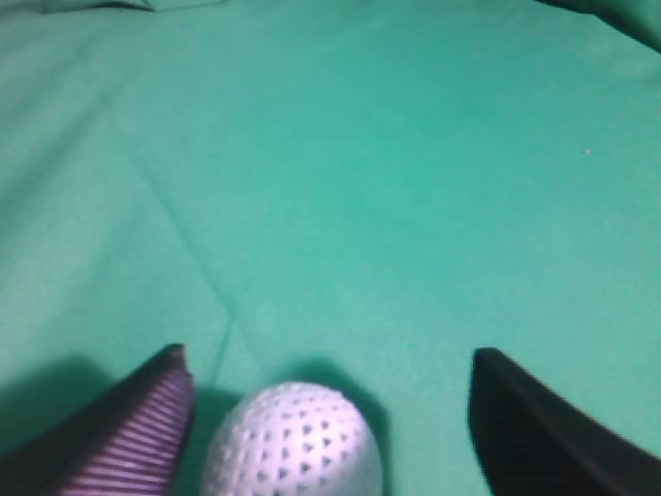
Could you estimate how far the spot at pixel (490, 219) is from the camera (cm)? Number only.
19.8
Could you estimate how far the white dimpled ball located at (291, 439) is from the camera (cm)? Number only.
10.1
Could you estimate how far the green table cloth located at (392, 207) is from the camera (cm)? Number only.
19.9
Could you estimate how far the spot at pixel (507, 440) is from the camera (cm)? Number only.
9.6
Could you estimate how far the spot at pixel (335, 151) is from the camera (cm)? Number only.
22.3
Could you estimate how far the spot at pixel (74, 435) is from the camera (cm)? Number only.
7.7
